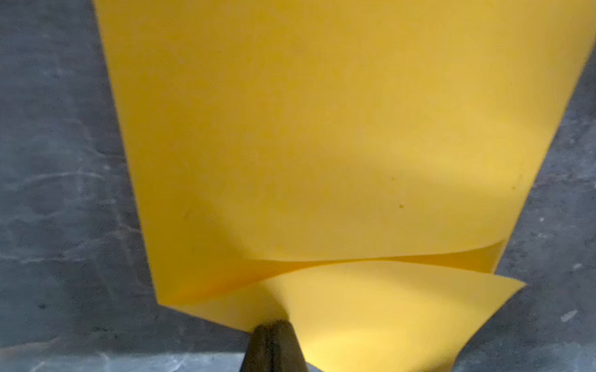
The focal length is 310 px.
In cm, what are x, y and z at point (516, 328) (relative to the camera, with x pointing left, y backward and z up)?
(-8.3, -13.3, -5.1)

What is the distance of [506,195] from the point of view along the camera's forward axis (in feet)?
0.317

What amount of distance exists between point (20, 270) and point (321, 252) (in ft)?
0.236

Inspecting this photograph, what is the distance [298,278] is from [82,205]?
0.056 meters

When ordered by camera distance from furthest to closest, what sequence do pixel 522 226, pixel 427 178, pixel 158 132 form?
pixel 522 226 → pixel 427 178 → pixel 158 132

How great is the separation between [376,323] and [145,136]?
0.290ft

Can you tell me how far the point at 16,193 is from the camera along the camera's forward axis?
59 millimetres

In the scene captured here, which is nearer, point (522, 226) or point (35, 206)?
point (35, 206)

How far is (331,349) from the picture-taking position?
10.8 cm

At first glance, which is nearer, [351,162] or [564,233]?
[351,162]

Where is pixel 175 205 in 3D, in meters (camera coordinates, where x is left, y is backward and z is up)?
(0.028, -0.070, -0.004)

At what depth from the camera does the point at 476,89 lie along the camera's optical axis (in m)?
0.076

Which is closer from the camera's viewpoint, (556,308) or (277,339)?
(277,339)

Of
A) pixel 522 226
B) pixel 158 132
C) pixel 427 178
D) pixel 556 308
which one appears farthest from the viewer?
pixel 556 308

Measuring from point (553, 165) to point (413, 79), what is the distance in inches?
2.20

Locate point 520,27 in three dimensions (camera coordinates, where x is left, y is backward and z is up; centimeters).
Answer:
(-4.9, -7.2, 3.3)

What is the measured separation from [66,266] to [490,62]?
0.107m

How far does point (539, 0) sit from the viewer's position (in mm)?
70

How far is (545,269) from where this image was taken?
12.0 centimetres

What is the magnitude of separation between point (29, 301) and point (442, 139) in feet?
0.349

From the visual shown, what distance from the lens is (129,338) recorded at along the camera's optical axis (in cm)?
8.4

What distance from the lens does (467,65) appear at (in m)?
0.073

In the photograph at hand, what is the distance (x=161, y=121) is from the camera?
0.061 m
